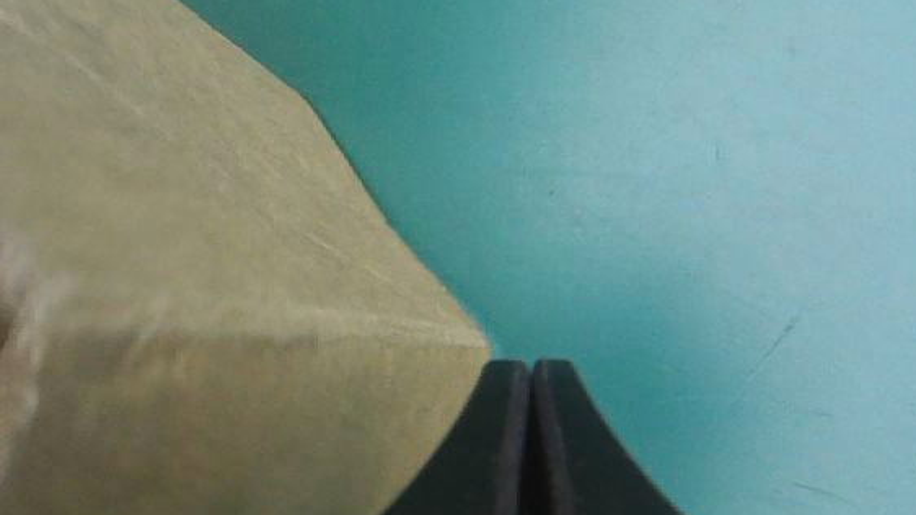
Operator: remaining end effector advance to the teal-green cover @ (734, 180)?
Robot: Still 12.6 centimetres.
Operator: Does the teal-green cover @ (734, 180) sit on the left-hand side of the gripper in this picture? (Y/N)
Robot: N.
